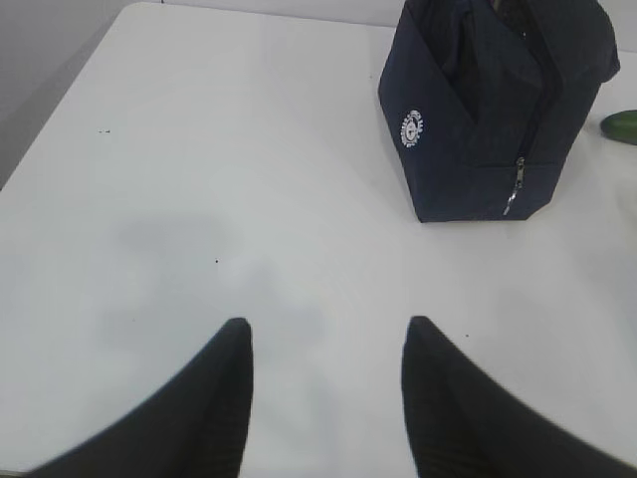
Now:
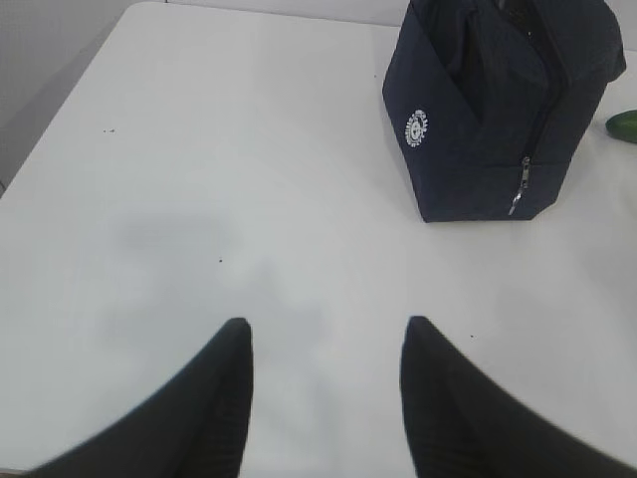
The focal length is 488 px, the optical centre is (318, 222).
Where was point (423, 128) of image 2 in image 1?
[418, 129]
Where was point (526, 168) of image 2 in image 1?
[520, 169]
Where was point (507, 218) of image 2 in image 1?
[502, 218]
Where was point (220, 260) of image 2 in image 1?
[216, 260]
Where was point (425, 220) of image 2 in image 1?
[421, 220]
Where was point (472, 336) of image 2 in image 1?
[467, 335]
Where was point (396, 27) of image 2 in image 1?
[392, 27]
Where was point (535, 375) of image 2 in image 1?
[530, 375]
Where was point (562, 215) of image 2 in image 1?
[557, 215]
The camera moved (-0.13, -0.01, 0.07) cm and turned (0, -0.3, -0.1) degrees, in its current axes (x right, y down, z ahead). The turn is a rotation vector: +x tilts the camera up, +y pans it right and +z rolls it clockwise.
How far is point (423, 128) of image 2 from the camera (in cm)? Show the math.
Same point in image 1: (418, 129)
Lens distortion: small
Corrected for the turn = (418, 129) rotated by (0, 0.3, 0.1) degrees = (421, 129)
Parallax in x = 421 − 423 = -2 px, too small to triangulate
Estimated depth ≈ 41.4 cm
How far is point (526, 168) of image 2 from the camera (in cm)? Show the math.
Same point in image 1: (520, 169)
Lens distortion: small
Corrected for the turn = (520, 169) rotated by (0, 0.3, 0.1) degrees = (523, 169)
Parallax in x = 523 − 526 = -3 px, too small to triangulate
Estimated depth ≈ 37.1 cm
